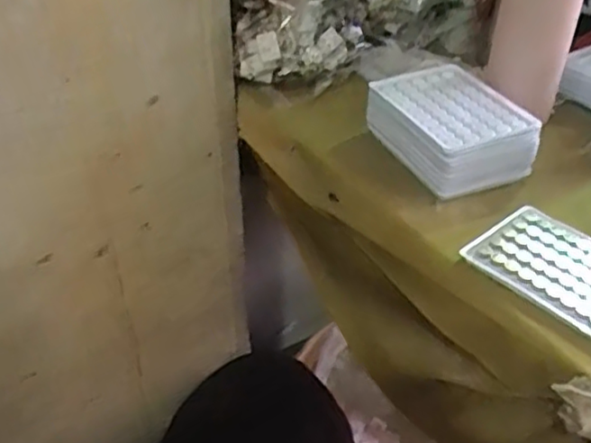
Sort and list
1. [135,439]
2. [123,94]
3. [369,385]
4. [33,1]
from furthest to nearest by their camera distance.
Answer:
[369,385], [135,439], [123,94], [33,1]

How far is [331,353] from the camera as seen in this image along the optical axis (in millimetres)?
1106

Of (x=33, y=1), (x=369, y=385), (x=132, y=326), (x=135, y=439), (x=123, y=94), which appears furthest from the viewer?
(x=369, y=385)

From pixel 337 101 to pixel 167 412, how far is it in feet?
1.526

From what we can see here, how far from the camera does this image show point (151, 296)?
2.493 ft

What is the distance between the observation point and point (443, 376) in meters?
0.530

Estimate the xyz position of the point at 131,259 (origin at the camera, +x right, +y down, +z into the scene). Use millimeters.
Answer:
(-175, 41, 716)

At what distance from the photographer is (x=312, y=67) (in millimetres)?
693

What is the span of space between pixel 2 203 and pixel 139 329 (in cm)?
23.3

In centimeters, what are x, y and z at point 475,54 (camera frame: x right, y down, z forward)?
(21.2, -19.7, 78.0)

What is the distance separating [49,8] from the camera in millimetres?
526

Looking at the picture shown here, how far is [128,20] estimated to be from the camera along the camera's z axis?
0.588 metres

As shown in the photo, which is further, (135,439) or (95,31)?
(135,439)

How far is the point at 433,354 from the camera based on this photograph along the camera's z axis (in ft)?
1.775

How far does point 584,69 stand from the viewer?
667mm

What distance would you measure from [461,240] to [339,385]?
65.8 cm

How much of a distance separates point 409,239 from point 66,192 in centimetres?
32.9

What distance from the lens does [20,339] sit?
69.7cm

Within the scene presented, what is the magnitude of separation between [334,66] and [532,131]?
0.241 m

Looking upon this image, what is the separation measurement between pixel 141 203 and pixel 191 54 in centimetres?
16.0

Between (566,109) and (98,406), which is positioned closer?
(566,109)

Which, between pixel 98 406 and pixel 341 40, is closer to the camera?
pixel 341 40

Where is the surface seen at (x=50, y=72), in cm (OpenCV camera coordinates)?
(-20.5, -12.5, 56.6)
